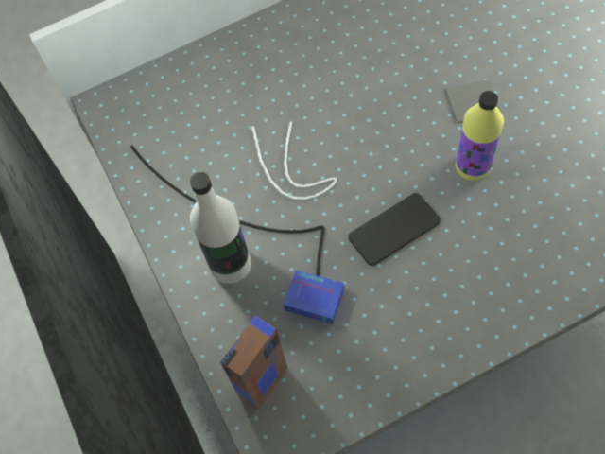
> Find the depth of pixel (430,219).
Close to 1.43 m.
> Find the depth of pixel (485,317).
Close to 1.35 m.
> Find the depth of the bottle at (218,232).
Close to 1.24 m.
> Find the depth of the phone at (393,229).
Close to 1.42 m.
